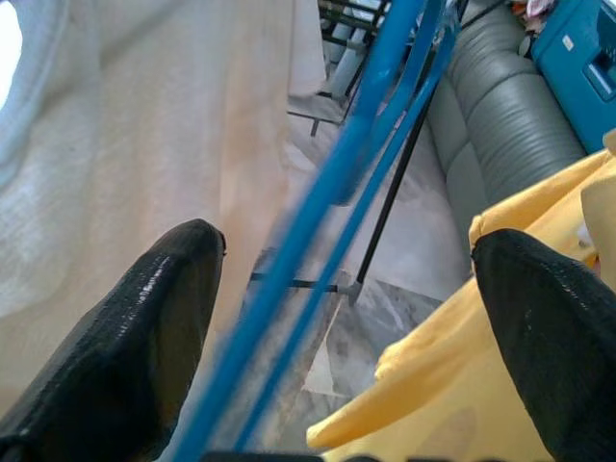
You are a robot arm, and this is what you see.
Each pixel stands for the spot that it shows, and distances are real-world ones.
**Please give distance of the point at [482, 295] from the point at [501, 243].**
1.5cm.

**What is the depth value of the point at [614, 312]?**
6.3cm.

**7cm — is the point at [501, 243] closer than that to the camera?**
Nope.

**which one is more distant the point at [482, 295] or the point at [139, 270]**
The point at [482, 295].

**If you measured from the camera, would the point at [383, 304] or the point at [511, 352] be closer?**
The point at [511, 352].

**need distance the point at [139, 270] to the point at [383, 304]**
94.7cm.

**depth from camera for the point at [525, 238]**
9.1cm.

